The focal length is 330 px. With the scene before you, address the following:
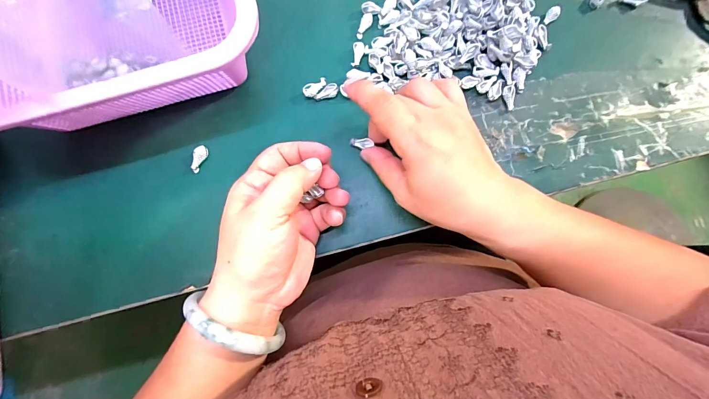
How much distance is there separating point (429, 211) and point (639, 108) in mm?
212

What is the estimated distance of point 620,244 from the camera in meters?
0.23

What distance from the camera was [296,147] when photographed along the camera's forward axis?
23.2 cm

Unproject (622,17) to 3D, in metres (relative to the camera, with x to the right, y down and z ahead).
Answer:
(0.237, -0.161, 0.290)

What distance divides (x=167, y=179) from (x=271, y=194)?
0.14 meters

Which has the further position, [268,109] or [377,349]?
[268,109]

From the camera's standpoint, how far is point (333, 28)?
0.968 feet

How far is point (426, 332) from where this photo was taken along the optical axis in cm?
18.2

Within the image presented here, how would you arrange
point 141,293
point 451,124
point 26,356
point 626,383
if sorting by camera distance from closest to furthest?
point 626,383 → point 451,124 → point 141,293 → point 26,356

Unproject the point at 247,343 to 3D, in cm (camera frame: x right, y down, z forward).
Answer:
(-6.3, 8.5, 19.2)

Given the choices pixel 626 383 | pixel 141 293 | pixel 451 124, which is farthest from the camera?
pixel 141 293

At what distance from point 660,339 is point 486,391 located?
3.74 inches

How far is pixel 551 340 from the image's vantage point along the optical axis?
155 millimetres

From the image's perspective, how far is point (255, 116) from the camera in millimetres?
282

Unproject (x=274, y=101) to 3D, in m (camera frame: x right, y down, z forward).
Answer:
(-0.068, -0.084, 0.282)

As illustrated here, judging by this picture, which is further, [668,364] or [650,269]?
[650,269]

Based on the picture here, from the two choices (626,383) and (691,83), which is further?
(691,83)

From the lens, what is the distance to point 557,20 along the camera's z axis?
288 millimetres

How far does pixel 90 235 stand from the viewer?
0.887 ft

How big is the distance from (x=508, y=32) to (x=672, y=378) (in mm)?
247

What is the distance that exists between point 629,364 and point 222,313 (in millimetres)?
202

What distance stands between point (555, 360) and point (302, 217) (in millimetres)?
171

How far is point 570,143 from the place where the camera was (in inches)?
10.75
